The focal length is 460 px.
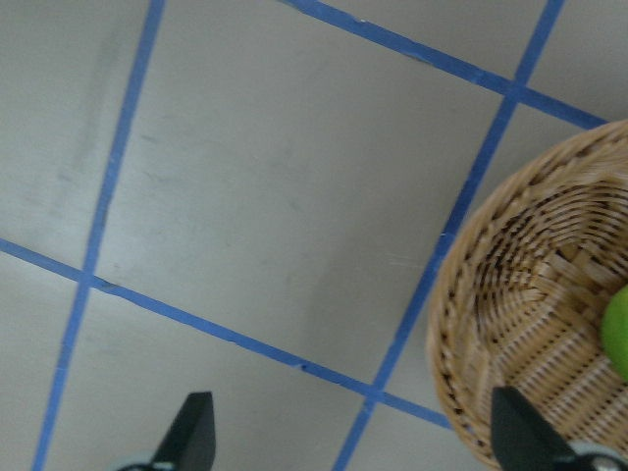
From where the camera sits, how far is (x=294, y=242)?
32.6 cm

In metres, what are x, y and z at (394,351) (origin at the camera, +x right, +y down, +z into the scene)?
(0.058, 0.086, 0.339)

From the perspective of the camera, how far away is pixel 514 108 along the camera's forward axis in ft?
0.958

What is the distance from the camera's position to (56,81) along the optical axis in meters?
0.314

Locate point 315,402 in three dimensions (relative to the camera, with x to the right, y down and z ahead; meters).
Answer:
(0.000, 0.130, 0.355)

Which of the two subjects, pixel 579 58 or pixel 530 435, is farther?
pixel 579 58

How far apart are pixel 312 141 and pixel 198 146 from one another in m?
0.079

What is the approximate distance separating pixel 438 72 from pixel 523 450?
0.235 meters

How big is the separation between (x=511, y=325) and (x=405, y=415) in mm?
107

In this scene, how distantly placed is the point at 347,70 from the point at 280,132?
0.197 ft

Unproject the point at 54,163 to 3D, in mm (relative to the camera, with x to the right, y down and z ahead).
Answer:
(-188, -52, 328)

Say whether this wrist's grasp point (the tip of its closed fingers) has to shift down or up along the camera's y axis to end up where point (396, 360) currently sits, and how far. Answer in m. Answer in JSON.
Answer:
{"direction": "down", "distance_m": 0.036}

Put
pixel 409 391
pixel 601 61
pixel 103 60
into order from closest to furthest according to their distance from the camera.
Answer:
pixel 601 61
pixel 103 60
pixel 409 391

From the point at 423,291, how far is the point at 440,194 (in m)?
0.070

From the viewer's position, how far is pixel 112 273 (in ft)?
1.129

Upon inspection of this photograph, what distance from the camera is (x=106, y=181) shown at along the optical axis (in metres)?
0.327

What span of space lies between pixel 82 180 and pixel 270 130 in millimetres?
142

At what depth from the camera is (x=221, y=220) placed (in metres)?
0.327

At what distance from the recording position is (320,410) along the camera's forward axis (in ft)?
1.168

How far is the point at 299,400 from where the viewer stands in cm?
35.5

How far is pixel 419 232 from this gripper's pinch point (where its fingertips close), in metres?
0.177

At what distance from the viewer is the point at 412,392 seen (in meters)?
0.345

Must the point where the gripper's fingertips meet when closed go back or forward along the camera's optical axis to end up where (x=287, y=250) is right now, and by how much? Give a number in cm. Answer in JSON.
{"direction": "forward", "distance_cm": 16.8}

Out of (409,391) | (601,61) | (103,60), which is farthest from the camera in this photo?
(409,391)

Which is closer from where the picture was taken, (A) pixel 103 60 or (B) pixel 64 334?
(A) pixel 103 60

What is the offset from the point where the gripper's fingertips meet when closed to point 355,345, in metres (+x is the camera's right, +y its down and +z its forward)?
(0.018, 0.025, 0.180)

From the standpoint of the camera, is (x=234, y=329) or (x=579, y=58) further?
(x=234, y=329)
